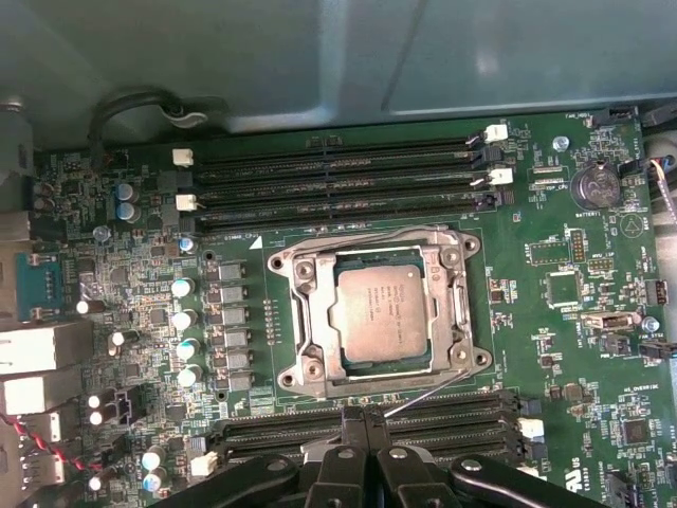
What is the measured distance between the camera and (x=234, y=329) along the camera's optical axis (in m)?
0.195

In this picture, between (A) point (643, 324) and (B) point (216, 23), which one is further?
(A) point (643, 324)

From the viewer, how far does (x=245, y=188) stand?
7.85 inches

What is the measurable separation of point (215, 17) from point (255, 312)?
124mm

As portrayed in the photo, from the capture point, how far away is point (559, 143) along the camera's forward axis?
20.7 cm

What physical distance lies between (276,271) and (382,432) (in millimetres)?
93

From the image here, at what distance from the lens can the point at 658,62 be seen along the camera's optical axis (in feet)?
0.561

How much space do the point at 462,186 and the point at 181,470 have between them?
190mm

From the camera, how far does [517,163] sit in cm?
20.8

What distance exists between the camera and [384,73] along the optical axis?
0.157 m

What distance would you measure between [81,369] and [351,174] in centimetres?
15.7

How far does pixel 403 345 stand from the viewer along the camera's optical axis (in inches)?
7.61

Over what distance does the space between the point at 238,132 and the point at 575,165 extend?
17.0 centimetres

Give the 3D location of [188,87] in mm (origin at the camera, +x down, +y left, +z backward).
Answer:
(-67, 58, -162)

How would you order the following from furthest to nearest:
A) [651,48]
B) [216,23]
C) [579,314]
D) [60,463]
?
[579,314], [60,463], [651,48], [216,23]

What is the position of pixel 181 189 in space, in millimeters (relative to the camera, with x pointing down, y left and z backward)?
(-31, 71, -187)

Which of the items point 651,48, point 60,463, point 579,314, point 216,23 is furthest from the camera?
point 579,314

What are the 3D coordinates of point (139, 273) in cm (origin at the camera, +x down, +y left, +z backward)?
(0.7, 9.5, -19.8)

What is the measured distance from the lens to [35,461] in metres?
0.177

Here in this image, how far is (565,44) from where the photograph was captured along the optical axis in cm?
14.7

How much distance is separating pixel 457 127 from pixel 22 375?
221mm

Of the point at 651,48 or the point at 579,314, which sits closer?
the point at 651,48

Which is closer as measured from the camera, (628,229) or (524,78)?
(524,78)
